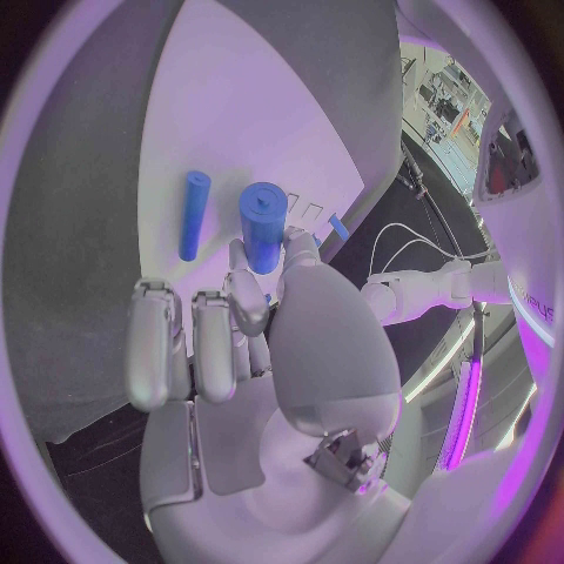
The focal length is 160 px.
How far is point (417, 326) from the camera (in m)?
0.798
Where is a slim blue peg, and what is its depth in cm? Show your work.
Pixel: (193, 214)
Endpoints: (189, 261), (199, 171)
Span in the image = √((199 − 189)² + (261 − 171)²) = 91 px
Actual span ≈ 5.0 cm
Distance from the camera = focal length × actual span / span in the image = 160 × 5.0 / 91 = 8.8 cm
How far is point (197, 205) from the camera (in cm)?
7.9
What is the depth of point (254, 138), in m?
0.088
